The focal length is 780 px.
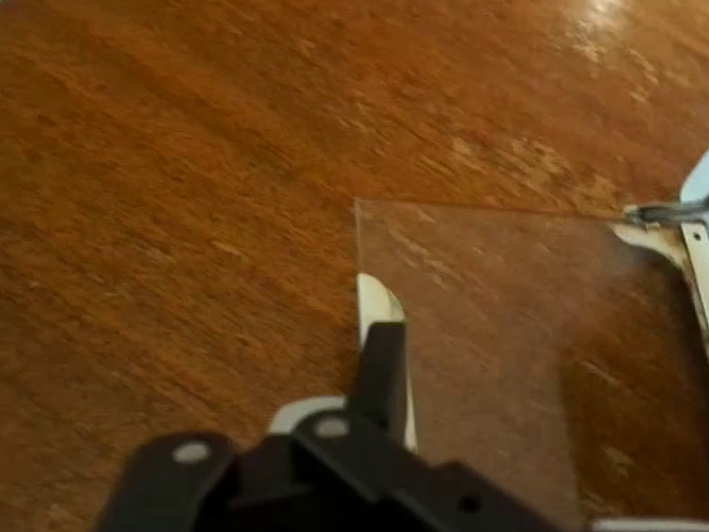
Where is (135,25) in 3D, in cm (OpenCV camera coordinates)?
(-10.4, -11.7, 40.0)

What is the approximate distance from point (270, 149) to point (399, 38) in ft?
0.35

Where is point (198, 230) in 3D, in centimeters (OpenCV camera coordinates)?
(-6.6, -1.5, 35.2)

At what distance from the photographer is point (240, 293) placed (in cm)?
34.1

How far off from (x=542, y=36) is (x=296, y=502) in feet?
1.29

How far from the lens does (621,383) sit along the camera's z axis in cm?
34.8

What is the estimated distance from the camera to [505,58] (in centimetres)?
43.6

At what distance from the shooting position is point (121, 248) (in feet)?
1.12

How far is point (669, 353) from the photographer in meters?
0.36

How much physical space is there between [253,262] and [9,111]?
124 mm

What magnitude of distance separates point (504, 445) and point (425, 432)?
34 millimetres

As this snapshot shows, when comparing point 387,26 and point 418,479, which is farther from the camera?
point 387,26

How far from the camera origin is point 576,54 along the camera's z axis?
44.9 cm

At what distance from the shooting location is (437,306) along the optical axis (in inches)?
13.85

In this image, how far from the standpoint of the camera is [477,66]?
0.43 meters

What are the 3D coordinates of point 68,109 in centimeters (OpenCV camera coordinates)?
(-12.5, -7.0, 37.0)

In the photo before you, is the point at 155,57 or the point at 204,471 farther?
the point at 155,57

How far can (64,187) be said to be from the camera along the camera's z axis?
351mm

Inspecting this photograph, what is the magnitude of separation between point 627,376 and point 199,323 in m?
0.19

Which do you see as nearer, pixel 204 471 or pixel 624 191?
pixel 204 471

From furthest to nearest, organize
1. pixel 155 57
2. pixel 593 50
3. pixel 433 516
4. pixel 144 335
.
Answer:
pixel 593 50 > pixel 155 57 > pixel 144 335 > pixel 433 516

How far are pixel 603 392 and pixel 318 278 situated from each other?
139 millimetres

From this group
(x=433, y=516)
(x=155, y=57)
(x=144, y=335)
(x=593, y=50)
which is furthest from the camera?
(x=593, y=50)
